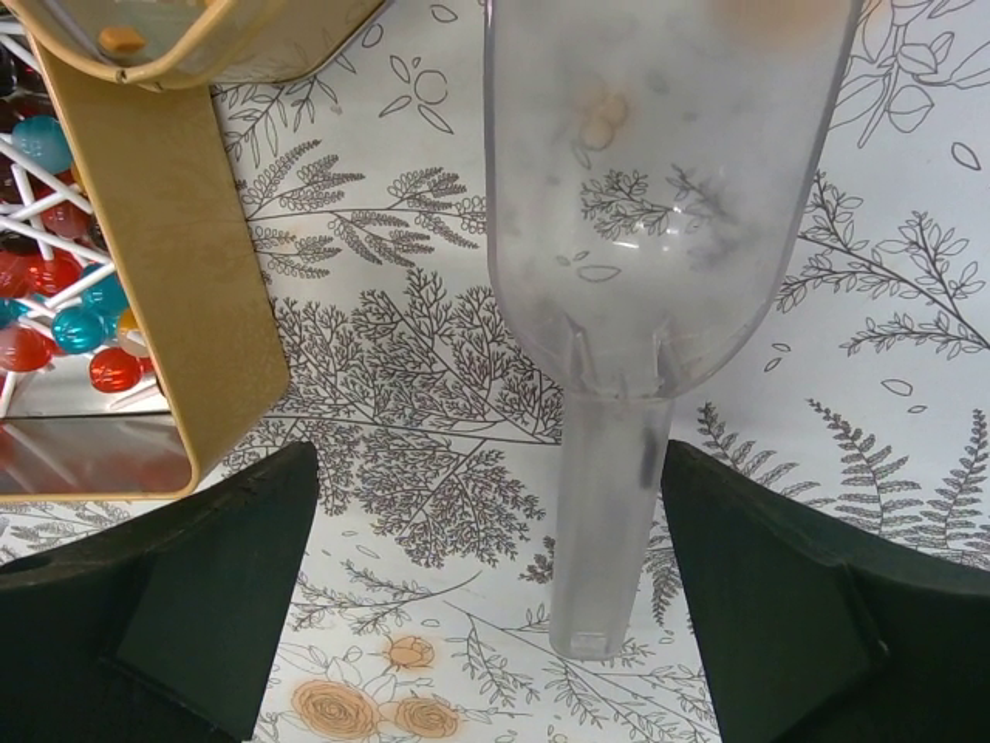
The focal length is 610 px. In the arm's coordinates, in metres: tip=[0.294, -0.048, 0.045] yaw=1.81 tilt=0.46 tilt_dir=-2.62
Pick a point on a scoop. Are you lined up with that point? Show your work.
Scoop: pixel (655, 127)
Going straight down, the gripper lands at: (507, 392)
Offset right in the image ≈ 0.034 m
Offset up in the image ≈ 0.074 m
Image right, in the arm's axes = (cos(yaw), sin(yaw)) = (cos(1.81), sin(1.81)) = (-0.237, 0.972)
Image up, in the arm's axes = (-sin(yaw), cos(yaw)) = (-0.972, -0.237)
Move = offset right × image right + offset up × image up = 0.034 × (-0.237, 0.972) + 0.074 × (-0.972, -0.237) = (-0.080, 0.016) m
New position = tip + move = (0.294, -0.048) + (-0.080, 0.016) = (0.214, -0.032) m
Distance to move = √((-0.080)² + 0.016²) = 0.082 m
Lined up (within 0.02 m)? 0.082 ≥ 0.02, so no
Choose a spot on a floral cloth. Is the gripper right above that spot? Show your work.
Floral cloth: pixel (851, 406)
Going straight down, the gripper lands at: (507, 392)
Offset right in the image ≈ 0.096 m
Offset up in the image ≈ 0.002 m
Image right, in the arm's axes = (cos(yaw), sin(yaw)) = (cos(1.81), sin(1.81)) = (-0.237, 0.972)
Image up, in the arm's axes = (-sin(yaw), cos(yaw)) = (-0.972, -0.237)
Move = offset right × image right + offset up × image up = 0.096 × (-0.237, 0.972) + 0.002 × (-0.972, -0.237) = (-0.025, 0.093) m
New position = tip + move = (0.294, -0.048) + (-0.025, 0.093) = (0.269, 0.045) m
Distance to move = √((-0.025)² + 0.093²) = 0.096 m
Lined up (within 0.02 m)? 0.096 ≥ 0.02, so no
